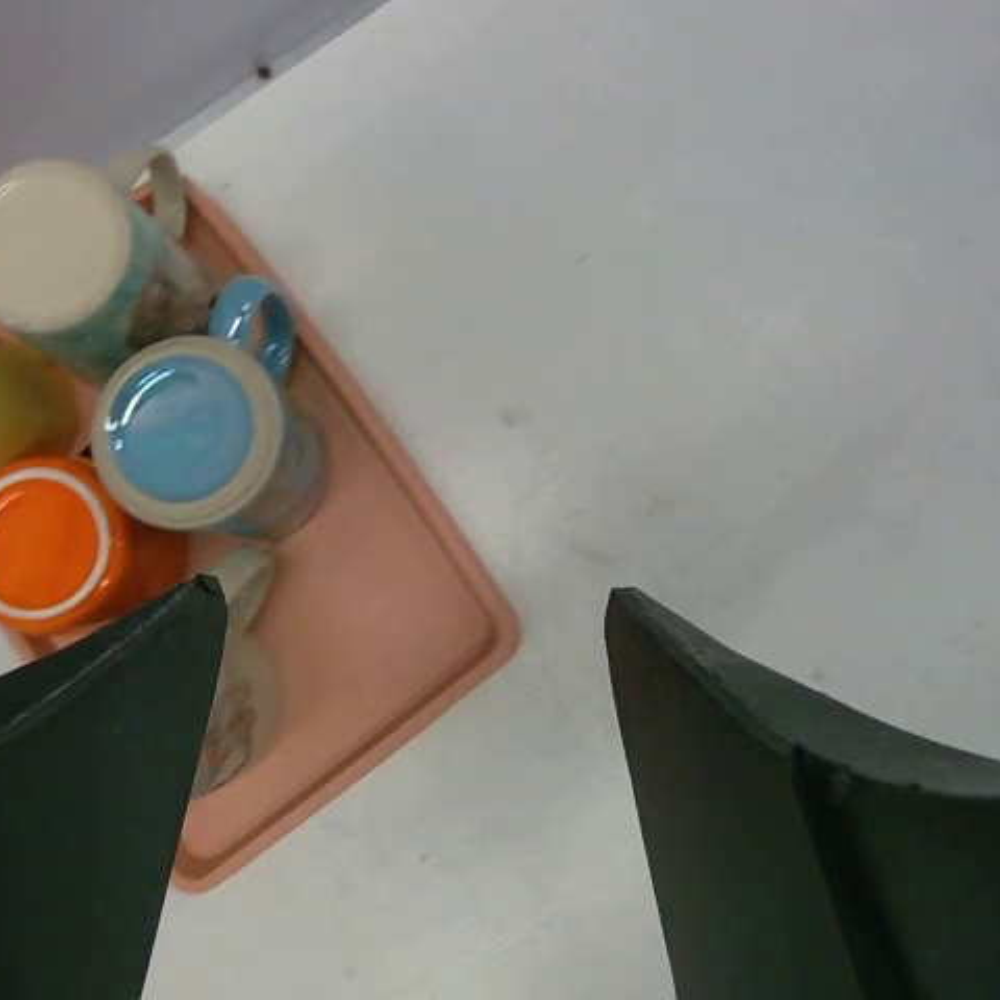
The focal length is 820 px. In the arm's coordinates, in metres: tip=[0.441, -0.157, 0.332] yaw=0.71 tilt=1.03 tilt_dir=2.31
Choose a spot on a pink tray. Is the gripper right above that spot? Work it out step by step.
Pink tray: at (384, 619)
Going straight down, the gripper lands at: (454, 618)
Gap right in the image ≈ -0.038 m
Gap up in the image ≈ -0.001 m
Image right, in the arm's axes = (cos(yaw), sin(yaw)) = (cos(0.71), sin(0.71)) = (0.758, 0.652)
Image up, in the arm's axes = (-sin(yaw), cos(yaw)) = (-0.652, 0.758)
Move = gap right × image right + gap up × image up = -0.038 × (0.758, 0.652) + (-0.001) × (-0.652, 0.758) = (-0.028, -0.026) m
Target = tip + move = (0.441, -0.157) + (-0.028, -0.026) = (0.413, -0.183) m
Distance to move = √((-0.028)² + (-0.026)²) = 0.038 m
Lined up (within 0.02 m)? 0.038 ≥ 0.02, so no
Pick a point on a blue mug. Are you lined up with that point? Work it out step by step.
Blue mug: at (203, 442)
Going straight down, the gripper lands at: (454, 618)
Gap right in the image ≈ -0.104 m
Gap up in the image ≈ 0.071 m
Image right, in the arm's axes = (cos(yaw), sin(yaw)) = (cos(0.71), sin(0.71)) = (0.758, 0.652)
Image up, in the arm's axes = (-sin(yaw), cos(yaw)) = (-0.652, 0.758)
Move = gap right × image right + gap up × image up = -0.104 × (0.758, 0.652) + 0.071 × (-0.652, 0.758) = (-0.125, -0.014) m
Target = tip + move = (0.441, -0.157) + (-0.125, -0.014) = (0.316, -0.171) m
Distance to move = √((-0.125)² + (-0.014)²) = 0.126 m
Lined up (within 0.02 m)? 0.126 ≥ 0.02, so no
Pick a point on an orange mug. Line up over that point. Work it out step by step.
Orange mug: at (55, 557)
Going straight down, the gripper lands at: (454, 618)
Gap right in the image ≈ -0.181 m
Gap up in the image ≈ 0.024 m
Image right, in the arm's axes = (cos(yaw), sin(yaw)) = (cos(0.71), sin(0.71)) = (0.758, 0.652)
Image up, in the arm's axes = (-sin(yaw), cos(yaw)) = (-0.652, 0.758)
Move = gap right × image right + gap up × image up = -0.181 × (0.758, 0.652) + 0.024 × (-0.652, 0.758) = (-0.153, -0.100) m
Target = tip + move = (0.441, -0.157) + (-0.153, -0.100) = (0.288, -0.257) m
Distance to move = √((-0.153)² + (-0.100)²) = 0.183 m
Lined up before moving (within 0.02 m)? 0.183 ≥ 0.02, so no
